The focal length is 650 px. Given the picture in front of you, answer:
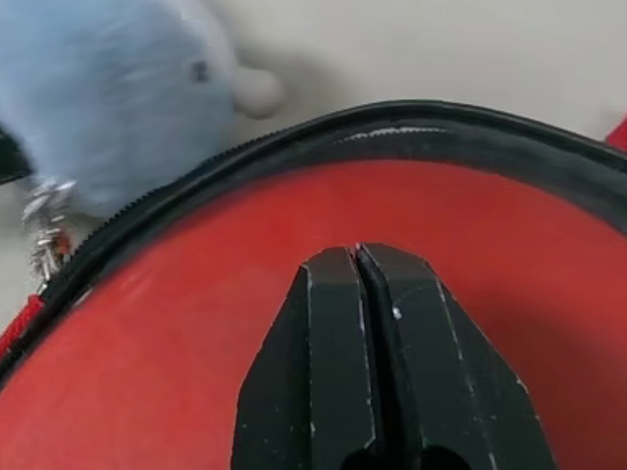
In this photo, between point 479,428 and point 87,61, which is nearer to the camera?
point 479,428

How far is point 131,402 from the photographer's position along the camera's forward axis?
0.12 m

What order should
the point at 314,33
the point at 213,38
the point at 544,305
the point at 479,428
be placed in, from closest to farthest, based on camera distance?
the point at 479,428 → the point at 544,305 → the point at 213,38 → the point at 314,33

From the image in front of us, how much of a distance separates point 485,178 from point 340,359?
7.8 cm

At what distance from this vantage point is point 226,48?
0.16 meters

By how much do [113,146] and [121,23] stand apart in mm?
28

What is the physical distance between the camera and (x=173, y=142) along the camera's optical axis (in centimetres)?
15.4

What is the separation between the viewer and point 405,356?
69mm

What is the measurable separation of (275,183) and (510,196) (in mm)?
50

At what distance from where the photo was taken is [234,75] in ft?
0.54

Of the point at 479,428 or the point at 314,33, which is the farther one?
the point at 314,33

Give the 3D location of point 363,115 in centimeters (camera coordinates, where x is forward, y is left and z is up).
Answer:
(15.2, -1.2, 2.8)

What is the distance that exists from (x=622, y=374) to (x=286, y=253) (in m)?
0.06

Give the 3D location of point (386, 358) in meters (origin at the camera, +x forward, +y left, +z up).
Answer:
(0.073, -0.008, -0.014)

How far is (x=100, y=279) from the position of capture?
0.455 ft

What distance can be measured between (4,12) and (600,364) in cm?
13.9

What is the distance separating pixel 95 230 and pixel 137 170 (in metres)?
0.02

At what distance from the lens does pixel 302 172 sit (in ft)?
0.47

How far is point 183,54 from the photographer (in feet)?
0.49

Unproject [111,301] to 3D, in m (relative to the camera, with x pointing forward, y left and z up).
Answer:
(0.134, 0.042, -0.014)

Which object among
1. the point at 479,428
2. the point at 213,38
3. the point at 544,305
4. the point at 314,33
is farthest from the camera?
the point at 314,33

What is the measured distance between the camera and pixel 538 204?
5.09 inches

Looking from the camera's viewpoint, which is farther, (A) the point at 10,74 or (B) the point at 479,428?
(A) the point at 10,74
